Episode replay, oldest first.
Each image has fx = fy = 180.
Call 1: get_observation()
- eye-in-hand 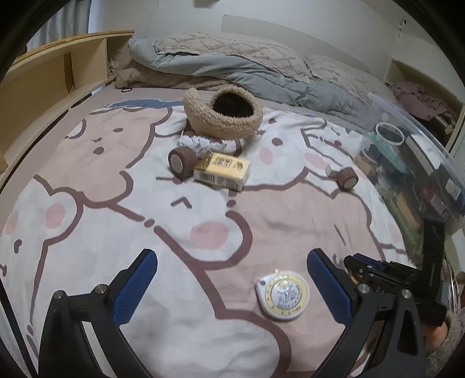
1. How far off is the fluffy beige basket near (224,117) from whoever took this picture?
It's about 26.5 centimetres away.
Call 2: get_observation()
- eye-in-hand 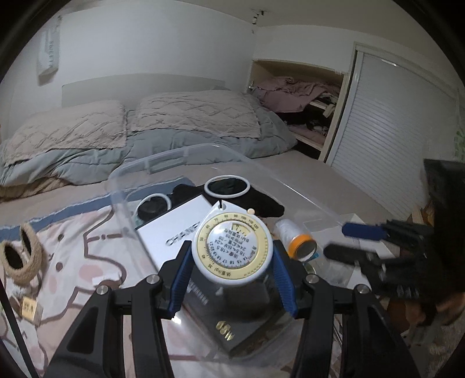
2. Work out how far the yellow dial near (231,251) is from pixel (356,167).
Estimated: 104.4 centimetres.
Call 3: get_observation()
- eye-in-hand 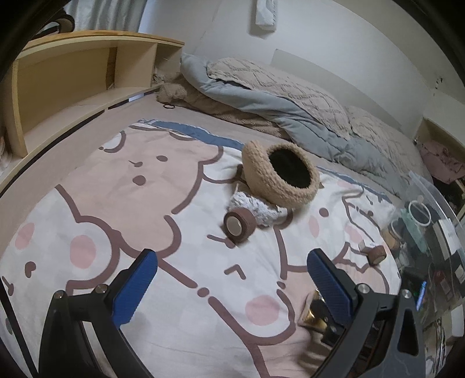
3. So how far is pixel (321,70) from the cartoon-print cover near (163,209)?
I'd say 117.6 centimetres.
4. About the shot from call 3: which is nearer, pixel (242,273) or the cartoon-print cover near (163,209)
Pixel (242,273), by the look of it.
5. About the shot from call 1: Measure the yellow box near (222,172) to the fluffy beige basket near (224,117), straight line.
approx 9.7 centimetres
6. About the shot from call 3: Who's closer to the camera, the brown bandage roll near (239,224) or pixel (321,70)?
The brown bandage roll near (239,224) is closer to the camera.
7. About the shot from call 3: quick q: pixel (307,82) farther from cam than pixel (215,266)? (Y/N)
Y
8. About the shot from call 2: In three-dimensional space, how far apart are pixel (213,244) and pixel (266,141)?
Roughly 92.8 centimetres in a straight line.
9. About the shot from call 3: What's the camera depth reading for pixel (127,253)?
I'd estimate 18.5 centimetres.
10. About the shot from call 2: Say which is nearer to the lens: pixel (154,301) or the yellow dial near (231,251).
That's pixel (154,301).
